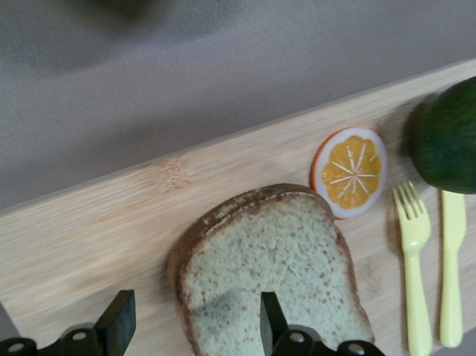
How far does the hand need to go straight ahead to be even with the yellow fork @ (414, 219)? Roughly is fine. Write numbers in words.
fifty-one millimetres

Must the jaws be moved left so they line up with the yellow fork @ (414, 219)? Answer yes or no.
no

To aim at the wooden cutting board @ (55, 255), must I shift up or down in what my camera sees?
up

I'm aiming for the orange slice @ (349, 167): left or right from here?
right

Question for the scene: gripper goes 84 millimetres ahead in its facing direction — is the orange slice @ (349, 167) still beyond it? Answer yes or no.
no

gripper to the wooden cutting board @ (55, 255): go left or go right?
left

